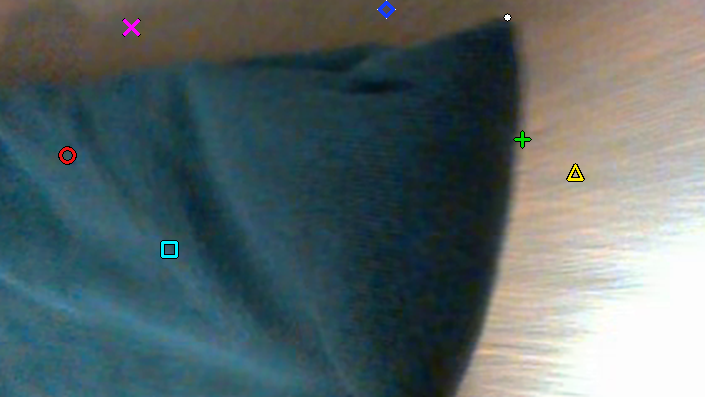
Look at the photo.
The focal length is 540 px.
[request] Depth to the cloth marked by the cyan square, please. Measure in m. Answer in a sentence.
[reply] The cloth marked by the cyan square lies at roughly 0.15 m from the camera.
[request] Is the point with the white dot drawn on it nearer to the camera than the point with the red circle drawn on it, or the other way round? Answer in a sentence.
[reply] Comparing the point with the red circle drawn on it and the point with the white dot drawn on it, the smaller distance from the camera belongs to the point with the white dot drawn on it.
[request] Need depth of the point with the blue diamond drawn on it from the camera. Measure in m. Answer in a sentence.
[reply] In this image, the depth of the point with the blue diamond drawn on it is roughly 0.12 m.
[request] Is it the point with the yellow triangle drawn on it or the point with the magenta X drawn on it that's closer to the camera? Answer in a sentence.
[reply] Between the point with the yellow triangle drawn on it and the point with the magenta X drawn on it, the one closer to the camera is the point with the yellow triangle drawn on it.
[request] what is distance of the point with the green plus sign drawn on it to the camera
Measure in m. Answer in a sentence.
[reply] The point with the green plus sign drawn on it has a depth from the camera of 0.11 m.
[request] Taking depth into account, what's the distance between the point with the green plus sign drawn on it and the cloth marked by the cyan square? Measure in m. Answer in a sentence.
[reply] The segment joining the point with the green plus sign drawn on it and the cloth marked by the cyan square has a length of 0.10 m.
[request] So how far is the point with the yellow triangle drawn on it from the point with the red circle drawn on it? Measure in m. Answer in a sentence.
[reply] The distance from the point with the yellow triangle drawn on it to the point with the red circle drawn on it is 0.13 m.
